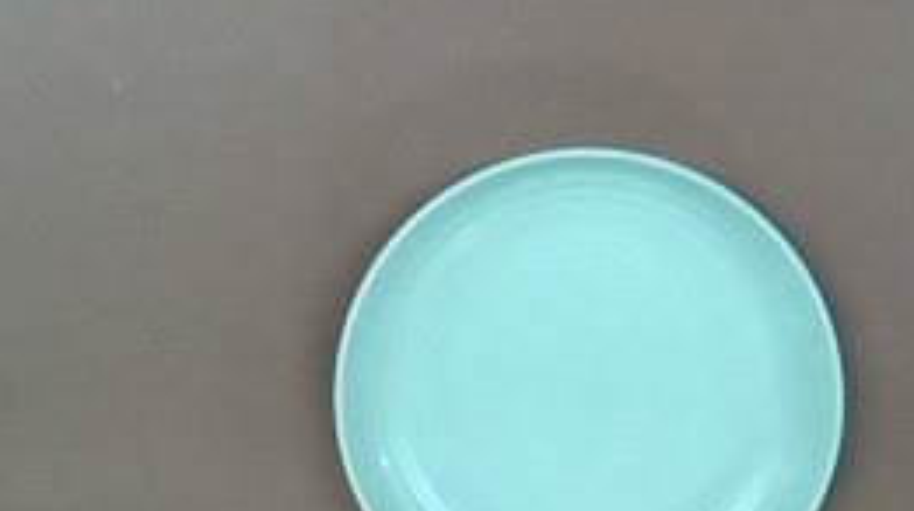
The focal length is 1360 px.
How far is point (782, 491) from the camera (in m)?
0.538
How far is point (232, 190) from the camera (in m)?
0.549
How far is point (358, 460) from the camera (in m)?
0.536
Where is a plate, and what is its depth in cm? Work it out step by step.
Location: (593, 372)
Edges: (337, 397), (842, 397)
Size in pixels = 842 - 337 = 505 px
True size ≈ 19.7 cm
Depth = focal length × true size / size in pixels = 1360 × 19.7 / 505 = 53.1 cm
